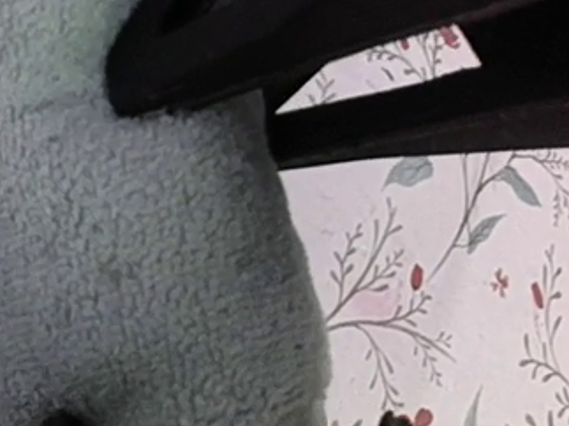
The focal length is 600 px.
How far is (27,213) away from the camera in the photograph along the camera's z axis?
8.8 centimetres

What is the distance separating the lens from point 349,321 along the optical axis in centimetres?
16.1

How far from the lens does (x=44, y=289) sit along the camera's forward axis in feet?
0.286

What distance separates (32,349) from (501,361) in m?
0.160

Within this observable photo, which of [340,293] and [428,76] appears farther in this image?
[428,76]

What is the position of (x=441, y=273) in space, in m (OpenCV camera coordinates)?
(0.050, 0.020, 0.188)

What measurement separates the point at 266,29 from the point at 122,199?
0.113 feet

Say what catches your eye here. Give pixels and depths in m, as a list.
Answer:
- green towel (88,310): 0.086 m

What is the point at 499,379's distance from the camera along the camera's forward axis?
193 mm

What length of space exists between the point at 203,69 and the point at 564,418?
20.5cm

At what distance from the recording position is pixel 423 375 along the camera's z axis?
0.567ft

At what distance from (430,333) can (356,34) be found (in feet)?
0.412

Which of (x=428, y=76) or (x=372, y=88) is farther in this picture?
(x=428, y=76)

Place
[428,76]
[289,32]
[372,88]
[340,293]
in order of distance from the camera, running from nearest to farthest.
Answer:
[289,32], [340,293], [372,88], [428,76]

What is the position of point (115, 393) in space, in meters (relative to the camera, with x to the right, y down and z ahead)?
(-0.025, 0.027, 0.085)

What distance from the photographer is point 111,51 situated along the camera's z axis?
9.4cm

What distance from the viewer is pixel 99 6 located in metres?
0.093

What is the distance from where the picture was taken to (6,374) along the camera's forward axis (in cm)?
9.0
